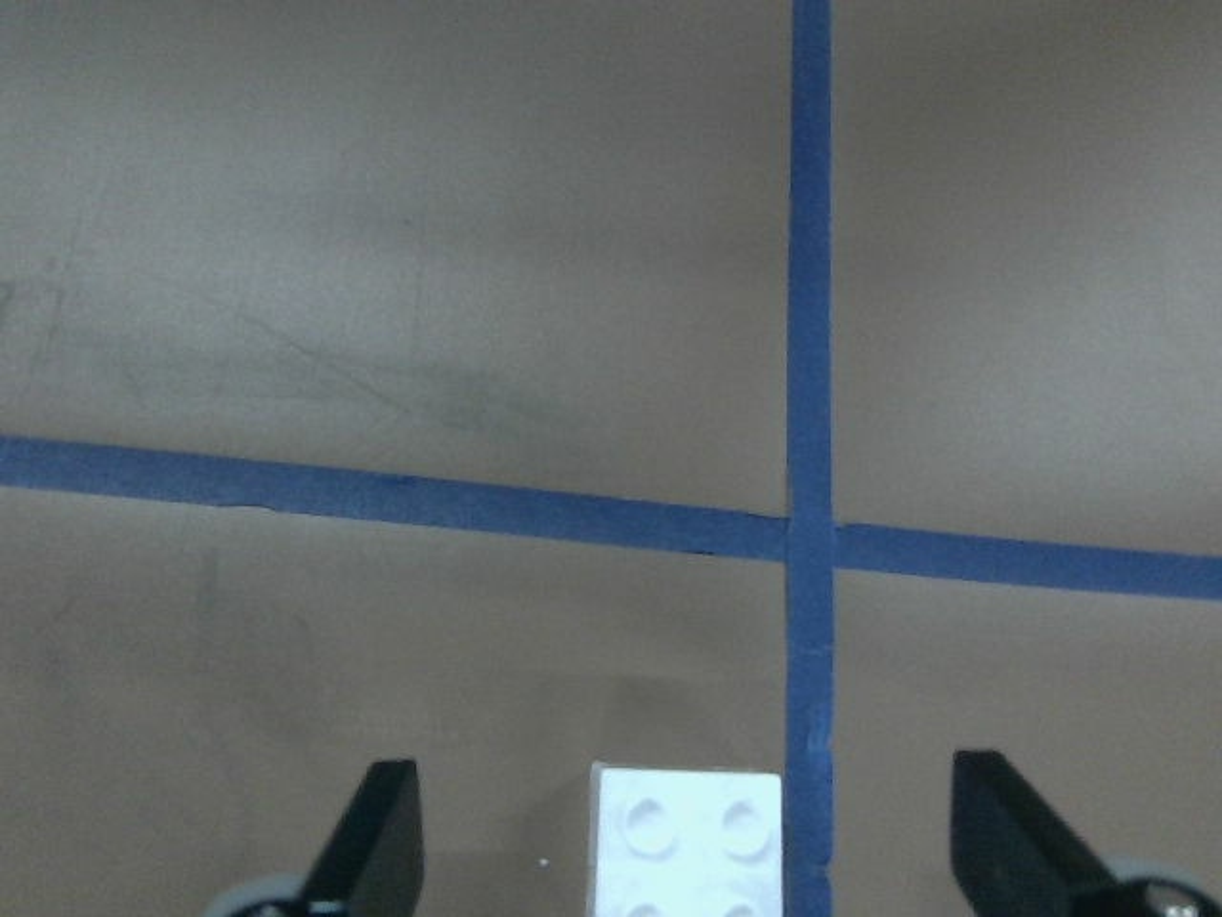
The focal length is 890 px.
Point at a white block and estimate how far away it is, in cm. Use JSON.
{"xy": [684, 841], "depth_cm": 15.1}
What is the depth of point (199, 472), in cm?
17.7
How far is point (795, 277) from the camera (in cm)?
20.6
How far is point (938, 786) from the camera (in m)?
0.18
